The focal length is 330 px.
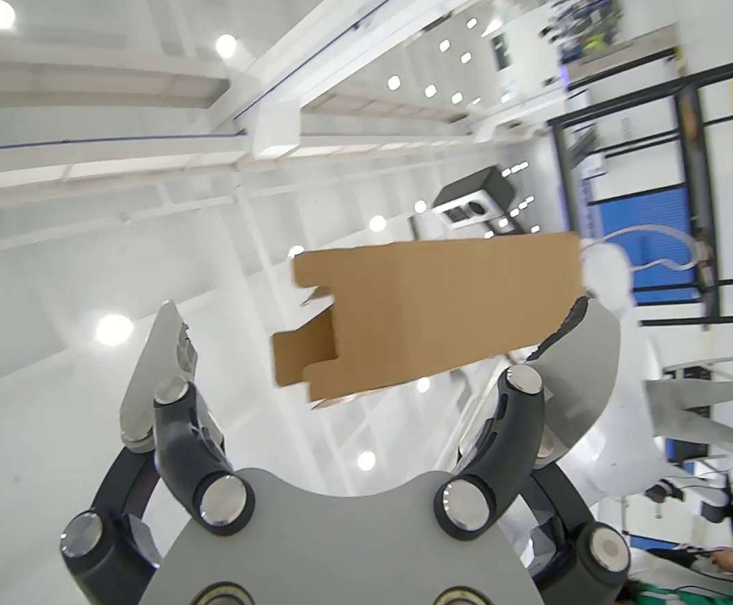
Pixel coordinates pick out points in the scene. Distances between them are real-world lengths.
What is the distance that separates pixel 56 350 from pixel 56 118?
206.0 centimetres

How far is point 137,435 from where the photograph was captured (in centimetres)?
7.5

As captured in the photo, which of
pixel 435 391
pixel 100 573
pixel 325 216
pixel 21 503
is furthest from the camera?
pixel 435 391

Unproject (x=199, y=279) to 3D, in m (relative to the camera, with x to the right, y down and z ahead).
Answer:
(-1.808, -0.228, 3.401)

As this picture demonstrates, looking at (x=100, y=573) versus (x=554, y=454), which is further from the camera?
(x=554, y=454)

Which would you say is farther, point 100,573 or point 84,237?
point 84,237

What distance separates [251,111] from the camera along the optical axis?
11.109 ft

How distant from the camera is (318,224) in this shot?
419.8 centimetres

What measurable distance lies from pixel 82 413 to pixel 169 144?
254.0cm

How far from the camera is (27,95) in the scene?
93.92 inches

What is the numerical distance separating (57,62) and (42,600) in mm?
4395

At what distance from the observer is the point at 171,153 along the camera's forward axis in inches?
116.38

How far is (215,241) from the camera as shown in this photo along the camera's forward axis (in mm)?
3489

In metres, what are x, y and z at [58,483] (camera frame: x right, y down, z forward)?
(-2.606, 1.536, 2.658)

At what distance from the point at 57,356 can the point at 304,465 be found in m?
2.62

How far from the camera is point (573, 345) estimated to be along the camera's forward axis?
0.09 m

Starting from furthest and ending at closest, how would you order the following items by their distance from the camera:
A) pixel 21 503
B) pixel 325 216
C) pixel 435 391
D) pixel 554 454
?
pixel 435 391, pixel 325 216, pixel 21 503, pixel 554 454

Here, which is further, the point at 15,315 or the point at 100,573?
the point at 15,315

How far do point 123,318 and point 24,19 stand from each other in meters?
2.60

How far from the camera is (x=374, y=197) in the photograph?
4.74 metres

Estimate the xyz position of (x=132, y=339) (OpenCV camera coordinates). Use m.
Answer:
(-2.242, 0.360, 3.042)

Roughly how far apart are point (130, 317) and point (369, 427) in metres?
3.00

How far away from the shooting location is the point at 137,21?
102.47 inches
